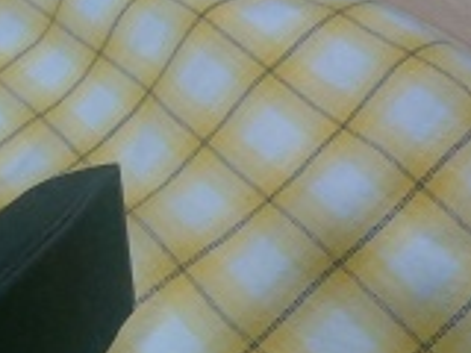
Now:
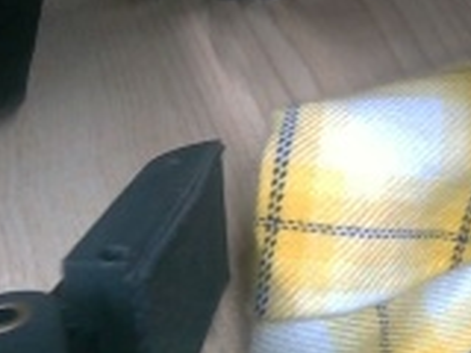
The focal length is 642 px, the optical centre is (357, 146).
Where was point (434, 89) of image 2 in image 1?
out of view
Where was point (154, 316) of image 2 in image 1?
on the gripper
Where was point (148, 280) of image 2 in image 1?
on the gripper
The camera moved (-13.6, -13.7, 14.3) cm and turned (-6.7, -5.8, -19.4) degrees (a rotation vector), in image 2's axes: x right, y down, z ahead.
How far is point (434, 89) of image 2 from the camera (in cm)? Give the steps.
In image 1: out of view, so can't triangulate
Depth ≈ 9.8 cm
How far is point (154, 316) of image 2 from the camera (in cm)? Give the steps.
In image 1: it moves with the camera, so can't triangulate
Depth ≈ 6.8 cm
